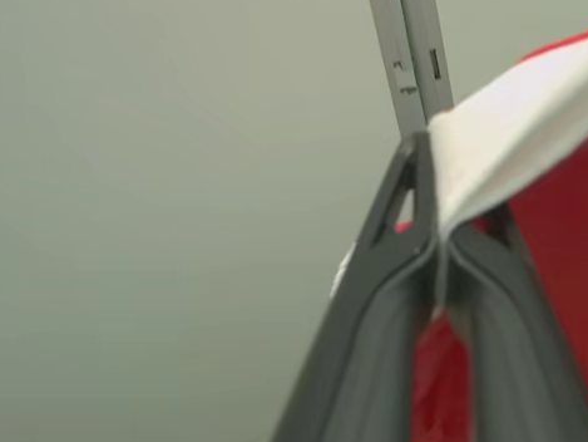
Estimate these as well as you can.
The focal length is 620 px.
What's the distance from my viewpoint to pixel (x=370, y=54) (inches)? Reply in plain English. The camera sees pixel (x=370, y=54) at a depth of 23.3 in.
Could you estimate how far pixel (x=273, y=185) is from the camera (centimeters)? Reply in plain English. The z-distance from the camera to pixel (x=273, y=185) is 62.7 cm.
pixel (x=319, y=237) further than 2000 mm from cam no
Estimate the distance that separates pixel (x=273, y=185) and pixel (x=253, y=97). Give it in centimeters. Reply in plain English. In the real scene, pixel (x=273, y=185) and pixel (x=253, y=97) are separated by 9.2 cm, point to point.
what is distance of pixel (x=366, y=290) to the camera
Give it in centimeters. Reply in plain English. Pixel (x=366, y=290) lies at roughly 7.4 cm from the camera.
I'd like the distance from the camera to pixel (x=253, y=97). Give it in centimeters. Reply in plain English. The z-distance from the camera to pixel (x=253, y=97) is 58.7 cm.
